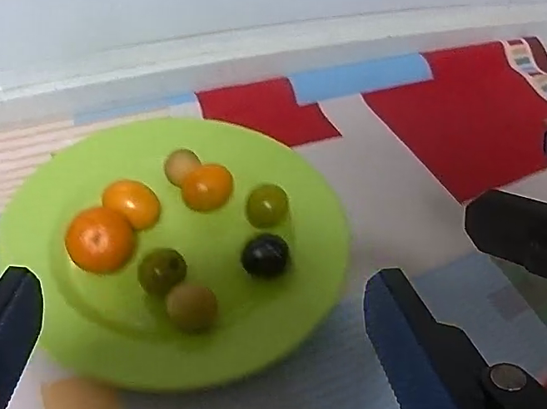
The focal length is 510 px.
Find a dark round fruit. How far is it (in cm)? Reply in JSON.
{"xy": [160, 268], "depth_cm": 27.3}
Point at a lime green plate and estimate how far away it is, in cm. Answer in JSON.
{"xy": [105, 328], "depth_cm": 26.1}
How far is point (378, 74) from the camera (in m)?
0.467
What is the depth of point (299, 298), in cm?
27.3
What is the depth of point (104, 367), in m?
0.235
